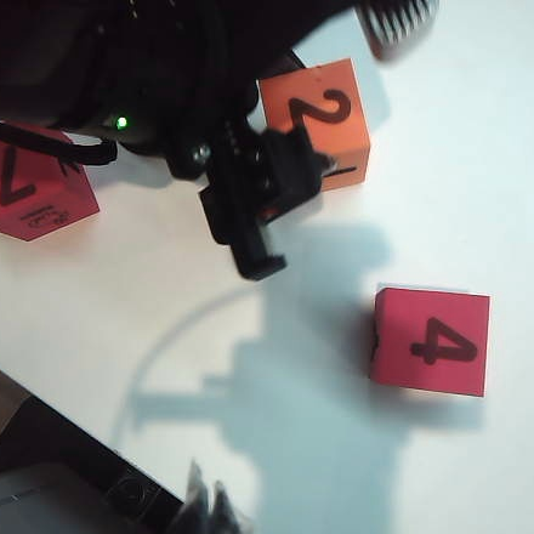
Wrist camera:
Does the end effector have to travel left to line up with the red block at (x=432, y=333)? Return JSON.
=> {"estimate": false}
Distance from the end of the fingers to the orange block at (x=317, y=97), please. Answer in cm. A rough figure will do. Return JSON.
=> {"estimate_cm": 24}
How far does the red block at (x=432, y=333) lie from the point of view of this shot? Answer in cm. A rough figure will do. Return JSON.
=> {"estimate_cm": 27}
